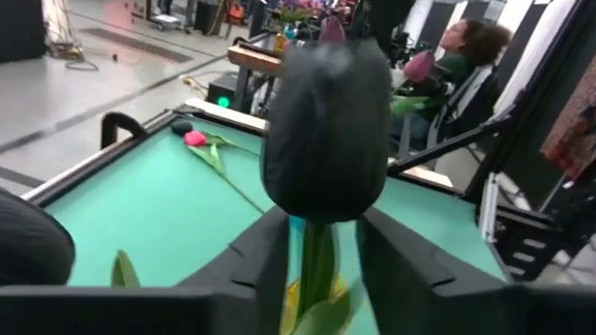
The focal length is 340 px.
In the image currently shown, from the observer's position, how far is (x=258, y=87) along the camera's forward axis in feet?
7.734

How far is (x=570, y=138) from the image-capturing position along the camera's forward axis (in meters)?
2.783

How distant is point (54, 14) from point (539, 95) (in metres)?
4.930

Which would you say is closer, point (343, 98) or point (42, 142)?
point (343, 98)

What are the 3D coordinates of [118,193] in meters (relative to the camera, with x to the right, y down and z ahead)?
(-0.287, 0.042, 0.531)

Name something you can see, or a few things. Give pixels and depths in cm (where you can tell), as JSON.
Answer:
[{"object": "person", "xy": [471, 46]}, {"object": "bud", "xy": [324, 129], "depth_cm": 8.9}]

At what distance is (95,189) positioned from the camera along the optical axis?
0.524 meters

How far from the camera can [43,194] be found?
47.4 centimetres

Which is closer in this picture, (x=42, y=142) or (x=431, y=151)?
(x=431, y=151)

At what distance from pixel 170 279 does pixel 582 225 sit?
90.1cm

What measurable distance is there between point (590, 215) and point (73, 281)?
39.36 inches

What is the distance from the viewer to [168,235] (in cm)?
48.4

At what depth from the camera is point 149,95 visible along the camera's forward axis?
123.61 inches

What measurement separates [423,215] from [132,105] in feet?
9.177

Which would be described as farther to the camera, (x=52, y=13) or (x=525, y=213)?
(x=52, y=13)

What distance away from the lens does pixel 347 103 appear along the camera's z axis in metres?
0.089

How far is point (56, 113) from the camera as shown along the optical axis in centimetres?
241.7

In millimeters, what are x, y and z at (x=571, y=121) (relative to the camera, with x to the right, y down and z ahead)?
(2346, -395, 2848)
